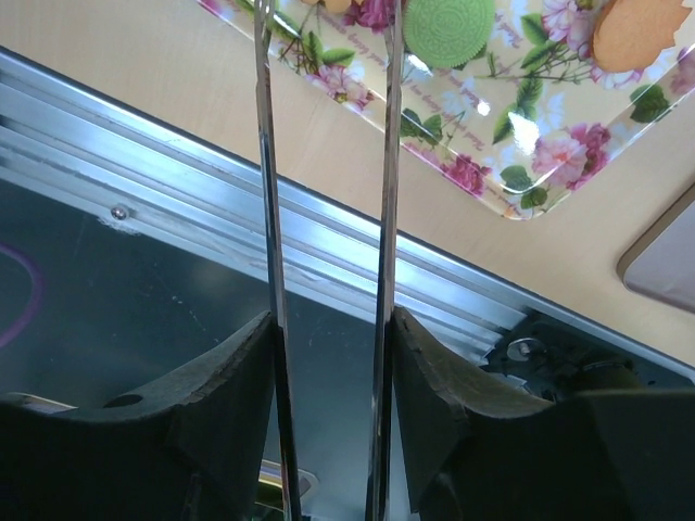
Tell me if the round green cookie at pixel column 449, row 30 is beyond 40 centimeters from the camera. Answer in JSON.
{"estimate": false}
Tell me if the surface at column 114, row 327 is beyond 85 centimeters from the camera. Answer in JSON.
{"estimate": false}
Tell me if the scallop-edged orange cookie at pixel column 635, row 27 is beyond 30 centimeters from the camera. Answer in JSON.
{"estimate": false}
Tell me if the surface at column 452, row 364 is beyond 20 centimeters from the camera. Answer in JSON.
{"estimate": false}
